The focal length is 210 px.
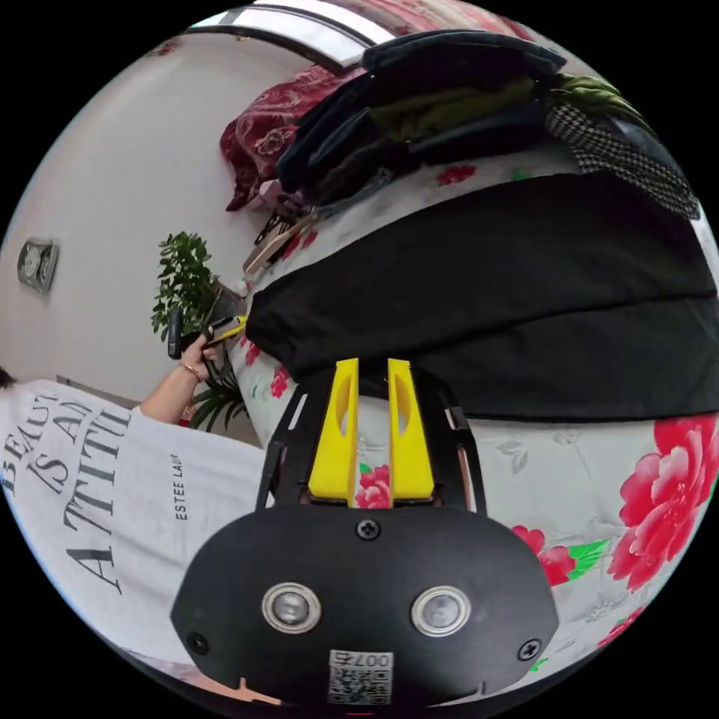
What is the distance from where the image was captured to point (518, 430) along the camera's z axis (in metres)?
0.148

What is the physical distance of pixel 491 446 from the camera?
0.160 m

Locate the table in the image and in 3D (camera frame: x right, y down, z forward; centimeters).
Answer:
(524,465), at (13.8, 8.2, 13.6)

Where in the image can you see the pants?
(524,299)

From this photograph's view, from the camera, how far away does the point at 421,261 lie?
25.7 centimetres

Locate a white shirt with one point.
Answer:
(90, 487)

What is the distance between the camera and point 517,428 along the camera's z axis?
0.150 metres

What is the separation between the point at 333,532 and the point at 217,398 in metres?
1.197

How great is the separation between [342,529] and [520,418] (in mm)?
175

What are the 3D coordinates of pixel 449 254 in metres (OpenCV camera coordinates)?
(0.111, -0.144, 0.233)

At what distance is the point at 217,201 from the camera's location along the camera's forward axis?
72.6cm

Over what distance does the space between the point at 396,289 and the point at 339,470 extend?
248mm

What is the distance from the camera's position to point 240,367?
671 mm

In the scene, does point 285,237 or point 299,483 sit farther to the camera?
point 285,237

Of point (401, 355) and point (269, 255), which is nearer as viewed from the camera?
point (401, 355)

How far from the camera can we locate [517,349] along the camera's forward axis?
162 mm

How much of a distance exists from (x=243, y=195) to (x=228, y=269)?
1.312ft

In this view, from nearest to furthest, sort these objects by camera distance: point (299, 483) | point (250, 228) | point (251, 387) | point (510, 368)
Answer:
1. point (299, 483)
2. point (510, 368)
3. point (251, 387)
4. point (250, 228)

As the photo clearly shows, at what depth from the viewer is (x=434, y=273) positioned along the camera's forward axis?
24.0 cm

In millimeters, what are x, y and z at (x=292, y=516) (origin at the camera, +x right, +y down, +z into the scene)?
(-18, 39, 46)
